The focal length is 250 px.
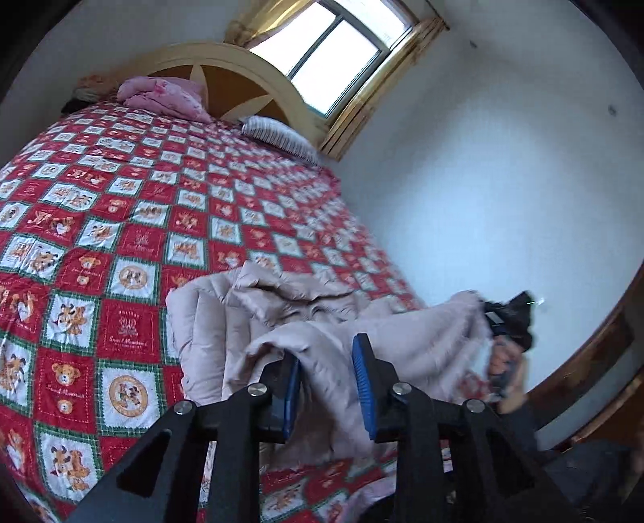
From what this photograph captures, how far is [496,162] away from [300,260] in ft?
5.80

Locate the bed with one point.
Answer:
(101, 209)

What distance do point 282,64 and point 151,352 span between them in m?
2.03

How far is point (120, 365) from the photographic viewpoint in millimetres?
214

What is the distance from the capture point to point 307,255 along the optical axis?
0.71 meters

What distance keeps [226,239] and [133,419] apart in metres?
0.42

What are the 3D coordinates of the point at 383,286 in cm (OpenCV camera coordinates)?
(21.8, 3.8, 89.1)

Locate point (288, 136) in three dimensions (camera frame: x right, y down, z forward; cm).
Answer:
(-23.2, -91.3, 142.3)

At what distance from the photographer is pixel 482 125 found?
1.46m

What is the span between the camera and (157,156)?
23.67 inches

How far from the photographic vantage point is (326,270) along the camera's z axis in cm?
71.6

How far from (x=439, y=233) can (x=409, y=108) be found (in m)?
1.34

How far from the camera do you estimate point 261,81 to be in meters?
1.30

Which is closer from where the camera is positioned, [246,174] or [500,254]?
[246,174]

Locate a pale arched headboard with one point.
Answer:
(242, 68)

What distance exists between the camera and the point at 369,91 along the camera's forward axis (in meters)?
1.58

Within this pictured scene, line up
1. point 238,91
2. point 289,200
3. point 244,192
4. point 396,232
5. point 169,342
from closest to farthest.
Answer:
point 169,342 < point 244,192 < point 289,200 < point 238,91 < point 396,232

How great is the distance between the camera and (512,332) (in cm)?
36.6

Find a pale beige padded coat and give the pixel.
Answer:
(258,318)

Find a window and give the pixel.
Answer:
(342, 52)

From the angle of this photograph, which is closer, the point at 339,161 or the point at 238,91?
the point at 238,91

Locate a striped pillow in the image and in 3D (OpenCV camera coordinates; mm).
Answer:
(278, 135), at (-291, -898, 1380)

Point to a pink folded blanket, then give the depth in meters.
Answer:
[161, 97], 0.804 meters
